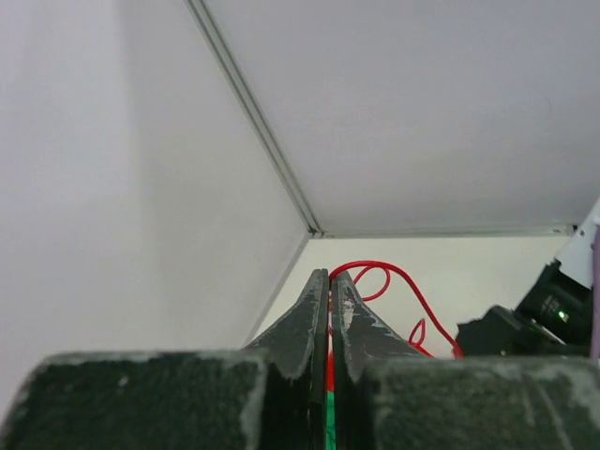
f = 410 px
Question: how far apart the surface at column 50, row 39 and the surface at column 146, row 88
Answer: around 0.164 m

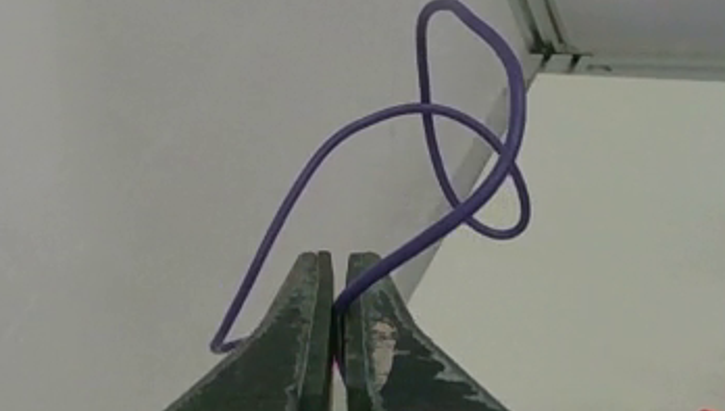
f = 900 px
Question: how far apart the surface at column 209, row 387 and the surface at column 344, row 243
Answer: around 0.589 m

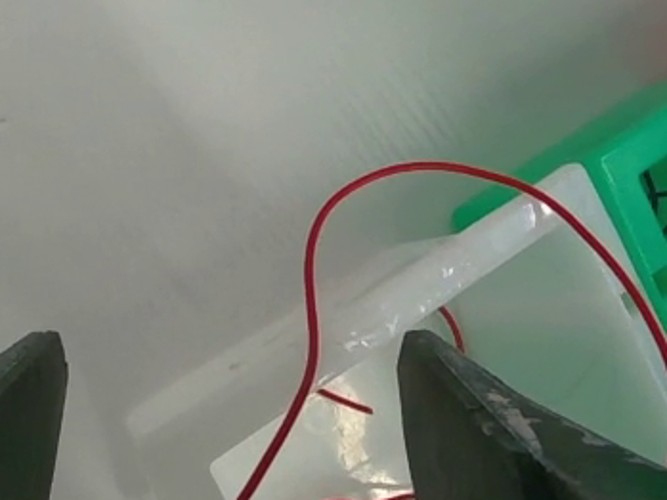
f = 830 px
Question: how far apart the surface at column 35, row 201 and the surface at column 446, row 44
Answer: around 0.146 m

